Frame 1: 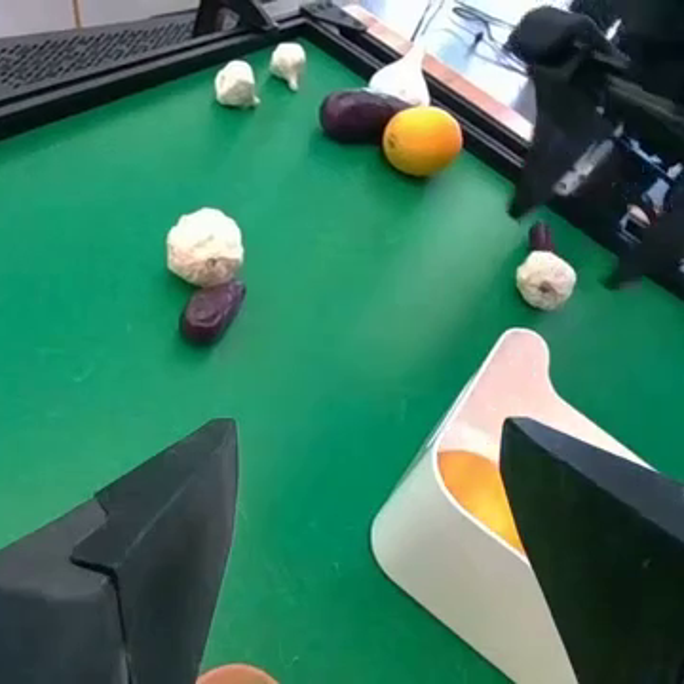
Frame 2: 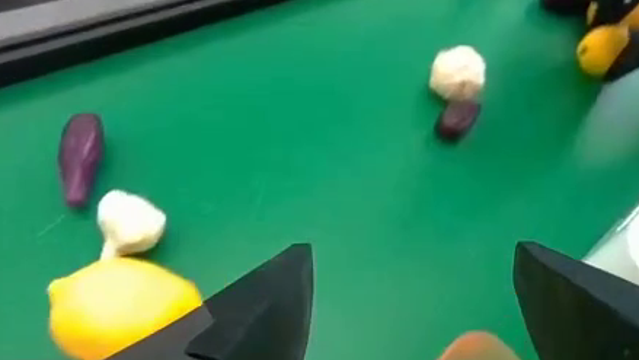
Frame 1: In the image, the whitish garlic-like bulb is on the right.
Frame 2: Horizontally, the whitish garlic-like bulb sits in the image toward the left.
